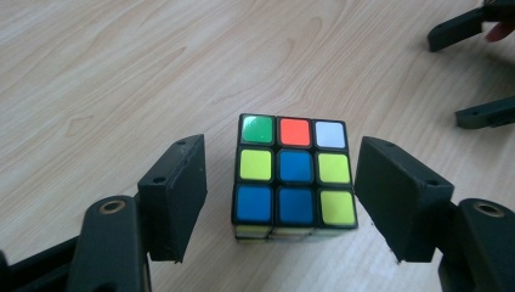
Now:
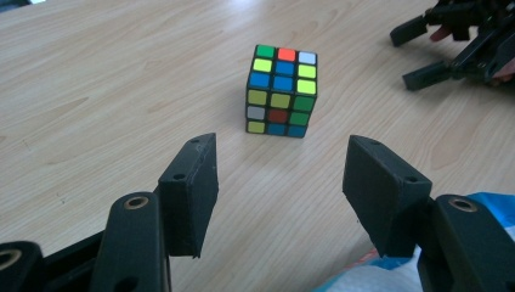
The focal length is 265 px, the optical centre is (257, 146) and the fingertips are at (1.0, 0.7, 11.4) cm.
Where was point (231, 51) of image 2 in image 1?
[201, 85]
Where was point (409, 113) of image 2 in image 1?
[466, 168]
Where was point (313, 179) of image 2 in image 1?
out of view
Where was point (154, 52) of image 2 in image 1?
[82, 101]
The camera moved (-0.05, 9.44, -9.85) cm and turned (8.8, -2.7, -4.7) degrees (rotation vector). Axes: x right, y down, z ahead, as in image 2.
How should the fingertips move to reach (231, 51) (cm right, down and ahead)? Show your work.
In image 1: (201, 85)
Lens distortion: small
With the camera's turn undone = (201, 85) rotated by (-8.8, 2.7, 4.7) degrees = (218, 123)
Parallax in y = 123 - 51 = 72 px
Pixels from centre = 123 - 146 = -23 px
Depth = (focal length × move down - pixels from centre × move ahead) / parallax = (265 × 9.44 - (-23) × (-9.85)) / 72 = (2501.6 - 226.55) / 72 = 2275.05 / 72 = 31.6 cm
Right of the camera = (x - centre x) × depth / focal length = (231 - 257) × 31.6 / 265 = -3.1 cm
Down from the camera = (y - centre y) × depth / focal length = (51 - 146) × 31.6 / 265 = -11.3 cm
From the fingertips = (right, down, depth) - fingertips = (-3.1, -11.3, 31.6) - (1.0, 0.7, 11.4) = (-4.1, -12.0, 20.2) cm
Would closing now pinch that exact spot? no
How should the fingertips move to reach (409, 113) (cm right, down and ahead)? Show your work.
In image 1: (466, 168)
Lens distortion: small
With the camera's turn undone = (466, 168) rotated by (-8.8, 2.7, 4.7) degrees = (490, 231)
Parallax in y = 231 - 113 = 118 px
Pixels from centre = 231 - 146 = 85 px
Depth = (focal length × move down - pixels from centre × move ahead) / parallax = (265 × 9.44 - 85 × (-9.85)) / 118 = (2501.6 - (-837.25)) / 118 = 3338.85 / 118 = 28.3 cm
Right of the camera ≈ 16.4 cm
Down from the camera ≈ -3.5 cm
From the fingertips = (right, down, depth) - fingertips = (16.4, -3.5, 28.3) - (1.0, 0.7, 11.4) = (15.4, -4.2, 16.9) cm
Would closing now pinch that exact spot? no
